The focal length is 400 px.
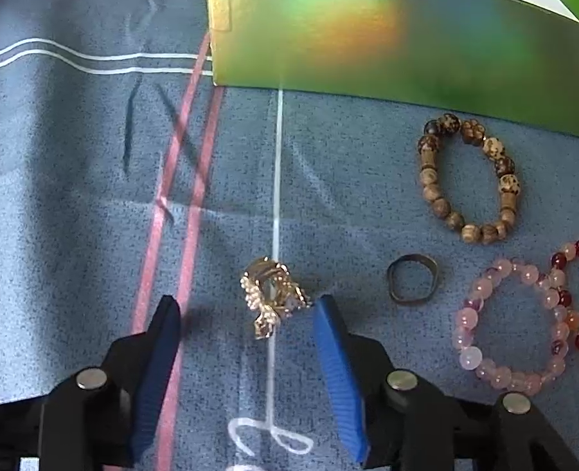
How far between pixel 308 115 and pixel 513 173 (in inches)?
4.06

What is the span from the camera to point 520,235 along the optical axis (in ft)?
0.511

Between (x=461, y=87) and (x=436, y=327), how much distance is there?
4.71 inches

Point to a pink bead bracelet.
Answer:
[511, 324]

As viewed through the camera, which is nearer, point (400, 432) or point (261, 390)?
point (400, 432)

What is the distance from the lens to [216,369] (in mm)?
120

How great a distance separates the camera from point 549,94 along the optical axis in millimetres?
172

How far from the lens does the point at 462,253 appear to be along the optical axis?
14.9cm

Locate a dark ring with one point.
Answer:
(413,277)

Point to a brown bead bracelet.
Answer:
(470, 179)

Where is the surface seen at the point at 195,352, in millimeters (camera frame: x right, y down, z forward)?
(-30, 38, 122)

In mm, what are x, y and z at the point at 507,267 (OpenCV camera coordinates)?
(88, 14, 142)

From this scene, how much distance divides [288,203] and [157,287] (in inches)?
2.35

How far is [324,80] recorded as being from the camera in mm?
180

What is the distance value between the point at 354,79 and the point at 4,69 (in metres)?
0.212

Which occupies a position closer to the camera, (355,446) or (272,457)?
(355,446)

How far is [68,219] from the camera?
13.9cm

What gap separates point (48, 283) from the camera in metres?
0.124

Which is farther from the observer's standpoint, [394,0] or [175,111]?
[175,111]

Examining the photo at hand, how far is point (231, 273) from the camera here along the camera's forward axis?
13.7 centimetres
